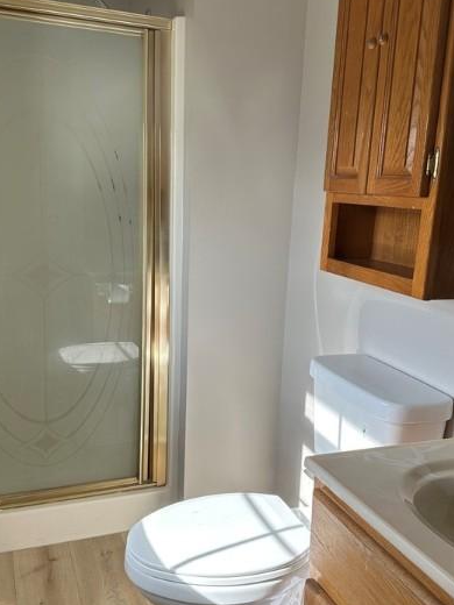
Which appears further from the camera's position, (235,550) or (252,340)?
(252,340)

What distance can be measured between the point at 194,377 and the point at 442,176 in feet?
3.97

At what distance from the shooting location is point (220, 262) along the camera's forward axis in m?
2.21

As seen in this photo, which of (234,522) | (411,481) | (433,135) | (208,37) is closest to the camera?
(411,481)

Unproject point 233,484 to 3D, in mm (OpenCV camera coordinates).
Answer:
(24, 695, 2410)

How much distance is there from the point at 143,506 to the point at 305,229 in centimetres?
122

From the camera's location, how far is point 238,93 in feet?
6.92

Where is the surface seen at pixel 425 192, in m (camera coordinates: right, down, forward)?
(0.43, -0.24, 1.37)

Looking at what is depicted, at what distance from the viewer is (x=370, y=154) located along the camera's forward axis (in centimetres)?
152

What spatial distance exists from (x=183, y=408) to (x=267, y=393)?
0.32 m

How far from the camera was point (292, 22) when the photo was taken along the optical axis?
6.90 ft

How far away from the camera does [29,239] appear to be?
215 centimetres

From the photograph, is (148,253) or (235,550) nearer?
(235,550)

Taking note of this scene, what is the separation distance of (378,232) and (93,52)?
3.67ft

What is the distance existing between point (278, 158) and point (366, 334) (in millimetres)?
730

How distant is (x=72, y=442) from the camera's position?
2.35m

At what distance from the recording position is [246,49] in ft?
6.84

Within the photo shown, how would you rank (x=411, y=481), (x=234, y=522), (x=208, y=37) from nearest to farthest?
1. (x=411, y=481)
2. (x=234, y=522)
3. (x=208, y=37)

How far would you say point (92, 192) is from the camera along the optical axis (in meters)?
2.20

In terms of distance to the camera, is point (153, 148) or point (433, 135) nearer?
point (433, 135)

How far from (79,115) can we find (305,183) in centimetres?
79

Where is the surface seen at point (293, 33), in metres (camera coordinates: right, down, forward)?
(0.22, -0.89, 2.11)

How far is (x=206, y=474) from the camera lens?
2.36m
